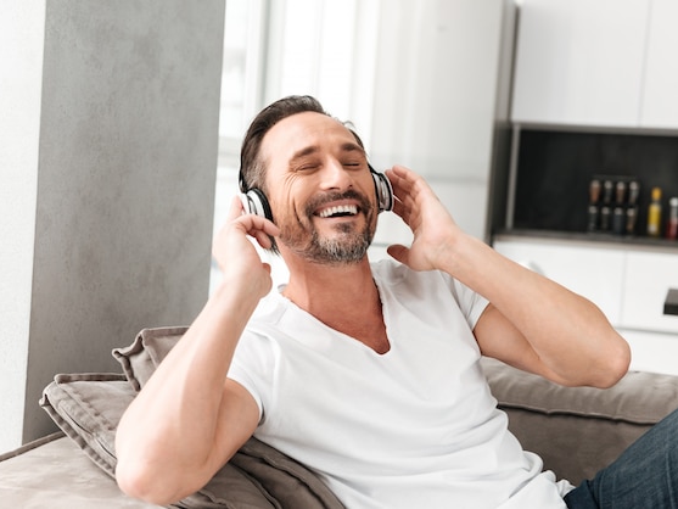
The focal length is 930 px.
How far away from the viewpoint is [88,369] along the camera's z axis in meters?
1.65

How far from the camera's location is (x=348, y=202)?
158 cm

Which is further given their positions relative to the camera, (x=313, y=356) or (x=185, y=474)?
(x=313, y=356)

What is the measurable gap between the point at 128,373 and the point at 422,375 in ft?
1.58

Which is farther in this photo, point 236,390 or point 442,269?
point 442,269

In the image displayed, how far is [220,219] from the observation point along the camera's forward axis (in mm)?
3572

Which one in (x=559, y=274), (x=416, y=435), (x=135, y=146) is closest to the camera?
(x=416, y=435)

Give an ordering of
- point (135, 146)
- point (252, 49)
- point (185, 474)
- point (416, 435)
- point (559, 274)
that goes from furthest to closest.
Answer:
point (559, 274)
point (252, 49)
point (135, 146)
point (416, 435)
point (185, 474)

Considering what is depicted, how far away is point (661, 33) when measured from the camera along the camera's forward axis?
412 cm

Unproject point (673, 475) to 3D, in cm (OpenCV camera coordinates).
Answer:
(51, 34, 143)

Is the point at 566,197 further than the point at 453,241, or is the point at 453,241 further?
the point at 566,197

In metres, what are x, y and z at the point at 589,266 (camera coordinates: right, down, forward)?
(1.11, 0.05, 4.14)

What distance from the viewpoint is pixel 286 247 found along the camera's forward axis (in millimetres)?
1629

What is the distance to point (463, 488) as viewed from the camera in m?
1.44

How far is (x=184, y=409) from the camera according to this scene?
3.96 ft

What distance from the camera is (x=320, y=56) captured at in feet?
12.1

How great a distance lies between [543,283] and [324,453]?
48 cm

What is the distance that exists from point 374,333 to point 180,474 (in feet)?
1.66

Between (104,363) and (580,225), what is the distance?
3.47 meters

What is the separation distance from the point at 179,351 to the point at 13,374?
0.36 metres

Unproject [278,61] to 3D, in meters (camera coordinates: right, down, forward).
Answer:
(-0.24, -0.75, 3.63)

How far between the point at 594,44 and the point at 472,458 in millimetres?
3147

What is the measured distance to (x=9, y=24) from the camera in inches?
56.6
